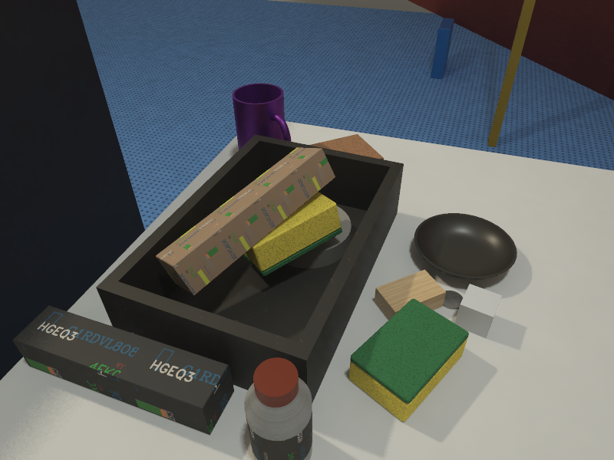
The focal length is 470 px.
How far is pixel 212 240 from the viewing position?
0.43 m

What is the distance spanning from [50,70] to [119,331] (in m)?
0.59

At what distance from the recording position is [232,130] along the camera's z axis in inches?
105.97

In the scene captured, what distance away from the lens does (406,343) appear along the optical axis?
41.3 centimetres

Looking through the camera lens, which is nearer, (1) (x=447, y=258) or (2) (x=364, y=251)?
(2) (x=364, y=251)

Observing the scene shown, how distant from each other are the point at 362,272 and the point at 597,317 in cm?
24.0

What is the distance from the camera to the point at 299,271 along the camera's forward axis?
0.53m

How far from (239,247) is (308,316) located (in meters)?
0.10

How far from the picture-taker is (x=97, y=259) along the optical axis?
101.5 cm

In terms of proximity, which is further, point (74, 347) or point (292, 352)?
point (74, 347)

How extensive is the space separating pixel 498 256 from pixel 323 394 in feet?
0.86

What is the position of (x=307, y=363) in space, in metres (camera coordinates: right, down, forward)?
(0.000, 0.101, 0.358)

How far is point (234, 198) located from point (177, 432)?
0.724 feet

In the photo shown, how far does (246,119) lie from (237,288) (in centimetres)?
24.3

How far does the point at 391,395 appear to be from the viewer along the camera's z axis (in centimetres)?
38.5

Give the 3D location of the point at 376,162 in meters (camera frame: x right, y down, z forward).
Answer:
(0.083, -0.081, 0.568)

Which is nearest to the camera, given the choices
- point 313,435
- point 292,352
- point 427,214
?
point 292,352

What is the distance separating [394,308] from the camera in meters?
0.46

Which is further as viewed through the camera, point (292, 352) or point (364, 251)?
point (364, 251)

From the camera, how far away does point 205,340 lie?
1.294 ft

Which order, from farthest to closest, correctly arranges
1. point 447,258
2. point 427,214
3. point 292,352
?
1. point 427,214
2. point 447,258
3. point 292,352

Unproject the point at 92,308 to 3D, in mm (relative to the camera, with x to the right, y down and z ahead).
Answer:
(-224, 82, 494)

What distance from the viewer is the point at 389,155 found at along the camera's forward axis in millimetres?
727
